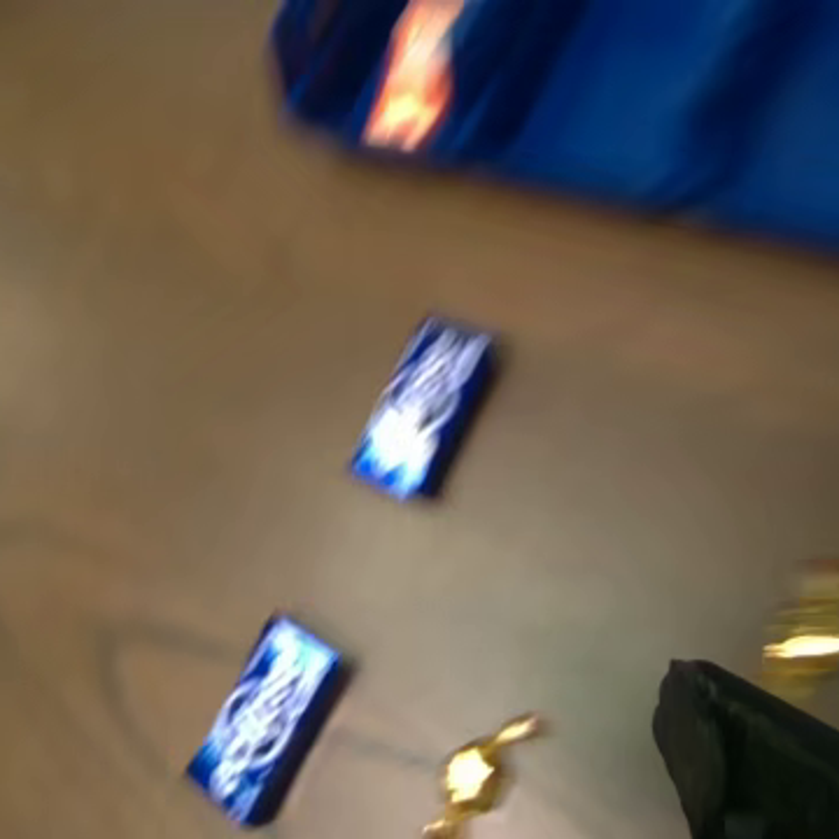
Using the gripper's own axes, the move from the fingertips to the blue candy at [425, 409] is 45 mm to the right, 74 mm down and 219 mm forward.
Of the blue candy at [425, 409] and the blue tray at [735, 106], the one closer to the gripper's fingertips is the blue candy.
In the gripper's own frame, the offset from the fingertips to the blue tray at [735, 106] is 166 mm to the right, 43 mm up and 261 mm forward.
